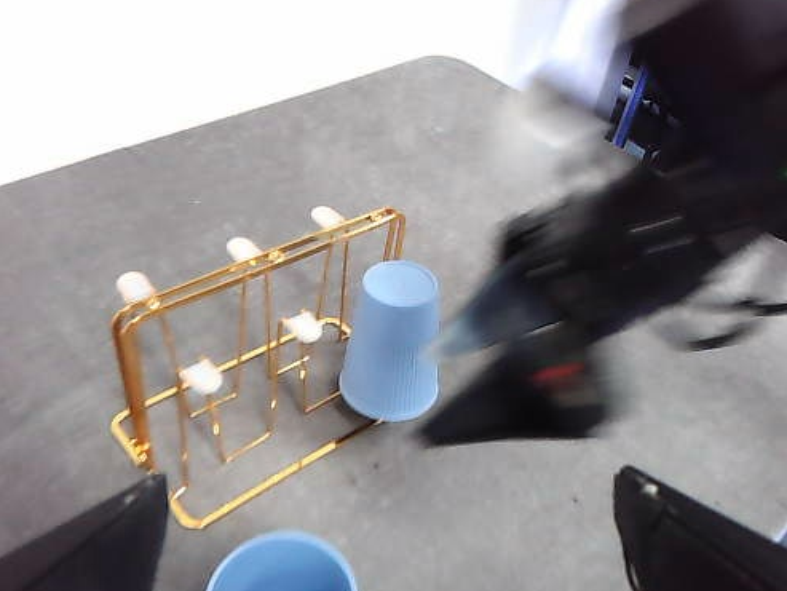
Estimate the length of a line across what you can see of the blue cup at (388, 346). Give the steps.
Physical span ≈ 12.6 cm
Endpoints: (388, 262), (388, 420)
Apparent span = 420 - 262 = 158 px
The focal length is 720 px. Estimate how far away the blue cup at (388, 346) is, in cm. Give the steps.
Depth = focal length * physical span / apparent span = 720 * 12.6 / 158 = 57.4 cm
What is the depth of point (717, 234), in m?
0.297
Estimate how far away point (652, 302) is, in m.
0.315
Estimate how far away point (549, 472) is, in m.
0.618
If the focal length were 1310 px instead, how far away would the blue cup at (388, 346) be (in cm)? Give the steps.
Depth = focal length * physical span / apparent span = 1310 * 12.6 / 158 = 104.5 cm
